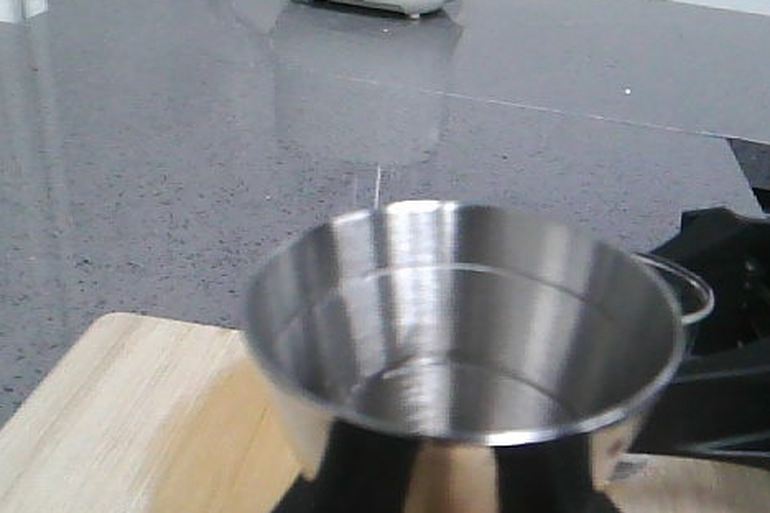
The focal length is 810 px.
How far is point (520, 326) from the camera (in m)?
0.111
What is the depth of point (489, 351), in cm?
11.3
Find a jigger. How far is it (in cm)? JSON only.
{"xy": [469, 360], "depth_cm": 11.4}
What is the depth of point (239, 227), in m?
0.433
